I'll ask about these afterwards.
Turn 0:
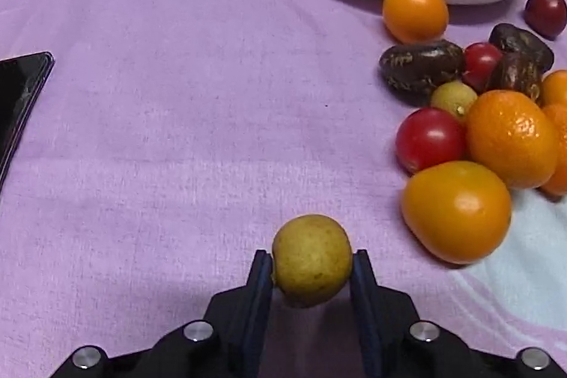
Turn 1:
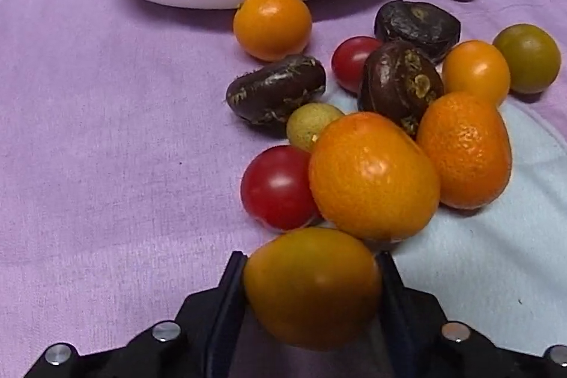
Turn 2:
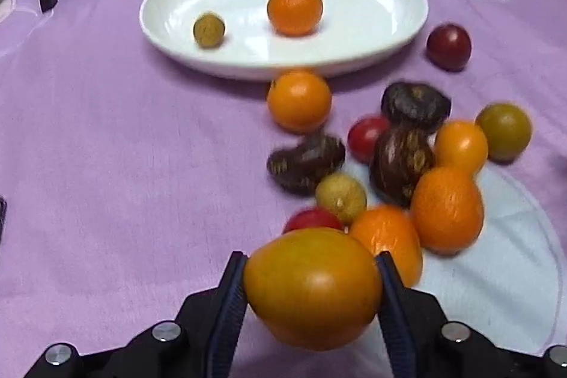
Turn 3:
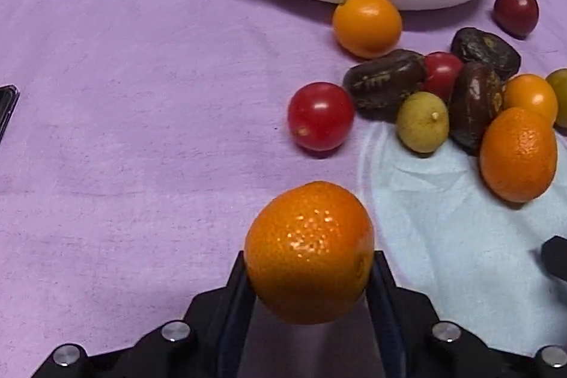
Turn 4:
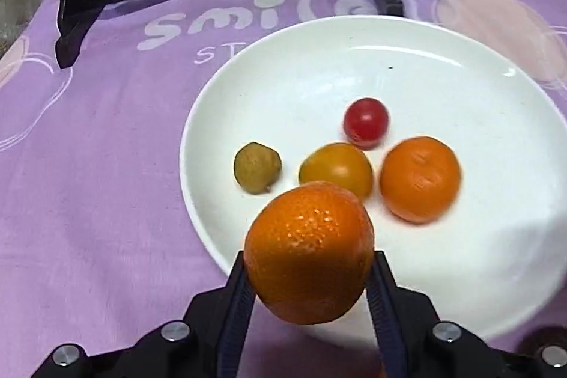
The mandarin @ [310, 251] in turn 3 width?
Close to 0.038 metres.
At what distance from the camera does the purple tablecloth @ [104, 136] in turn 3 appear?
Roughly 0.160 metres from the viewpoint.
